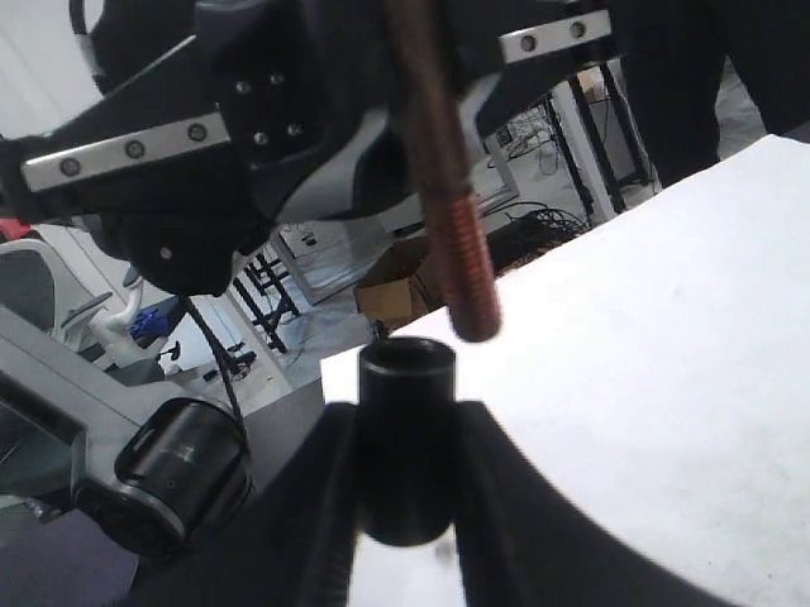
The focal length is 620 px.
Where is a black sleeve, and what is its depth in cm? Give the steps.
Position in the image: (408, 436)
Opposite edges: (406, 337), (406, 546)
Apparent size = 546 - 337 = 209 px
True size: about 3.6 cm
Depth = focal length * true size / apparent size = 620 * 3.6 / 209 = 10.7 cm
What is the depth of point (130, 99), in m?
0.154
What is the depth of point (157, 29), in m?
0.185
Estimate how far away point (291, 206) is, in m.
0.145
